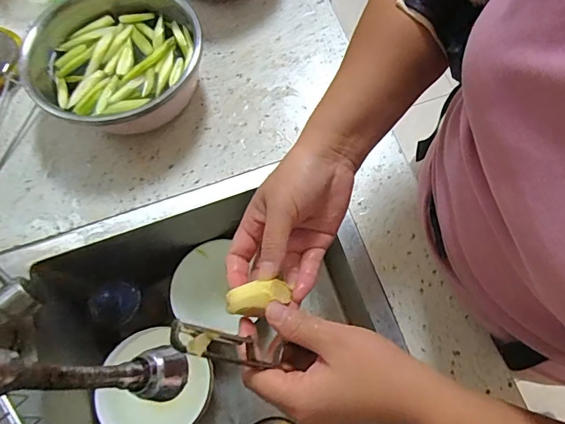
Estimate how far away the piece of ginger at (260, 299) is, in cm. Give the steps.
Opposite edges: (226, 310), (288, 286)
Real size ≈ 4.7 cm
Size in the image = √((288 − 226)² + (310 − 286)²) = 66 px
Focal length ≈ 430 px
Depth = focal length × real size / size in the image = 430 × 4.7 / 66 = 30.6 cm
